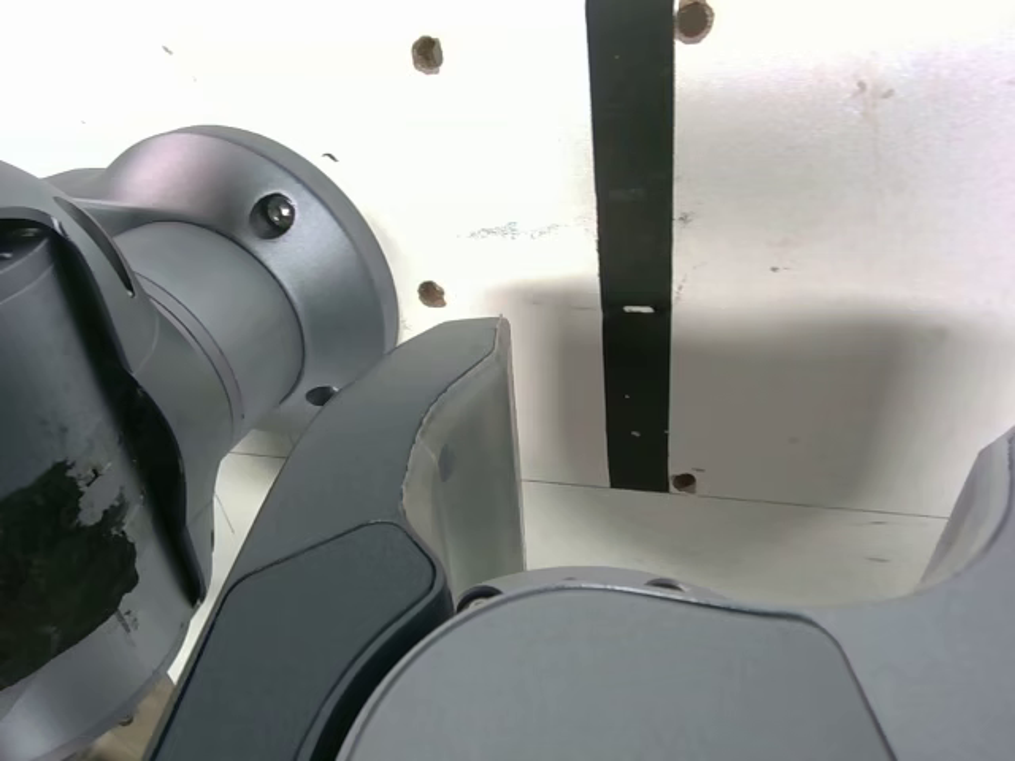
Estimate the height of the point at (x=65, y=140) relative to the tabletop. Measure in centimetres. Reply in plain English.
It's 0.0 centimetres up.
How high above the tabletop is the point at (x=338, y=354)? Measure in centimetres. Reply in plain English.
Its height is 1.8 centimetres.
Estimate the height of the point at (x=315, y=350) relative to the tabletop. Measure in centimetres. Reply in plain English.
Its height is 2.2 centimetres.
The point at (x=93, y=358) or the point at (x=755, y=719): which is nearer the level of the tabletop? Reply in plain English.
It's the point at (x=93, y=358).
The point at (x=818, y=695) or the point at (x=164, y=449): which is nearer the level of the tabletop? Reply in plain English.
It's the point at (x=164, y=449).
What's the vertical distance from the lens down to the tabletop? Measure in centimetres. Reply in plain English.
It's 16.5 centimetres up.
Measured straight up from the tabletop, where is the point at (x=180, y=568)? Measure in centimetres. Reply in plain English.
Its height is 8.5 centimetres.
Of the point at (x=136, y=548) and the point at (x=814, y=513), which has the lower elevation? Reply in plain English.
It's the point at (x=814, y=513).
